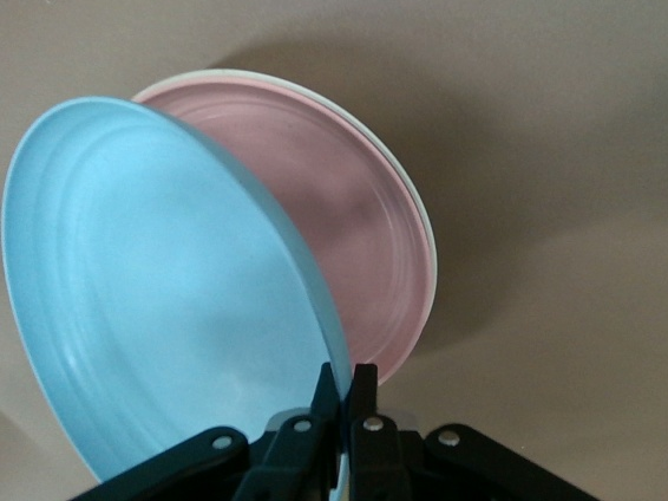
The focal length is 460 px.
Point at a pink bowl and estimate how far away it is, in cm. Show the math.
Location: (345, 190)
Endpoints: (216, 70), (425, 322)
Span in the image = √((425 − 216)² + (322 − 70)²) = 327 px
Real span ≈ 15.1 cm
Depth = focal length × real span / span in the image = 460 × 15.1 / 327 = 21.2 cm
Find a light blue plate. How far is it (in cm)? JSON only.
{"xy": [171, 300], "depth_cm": 19.4}
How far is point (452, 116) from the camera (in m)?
0.22
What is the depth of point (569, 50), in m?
0.20
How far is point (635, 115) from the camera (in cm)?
20.3
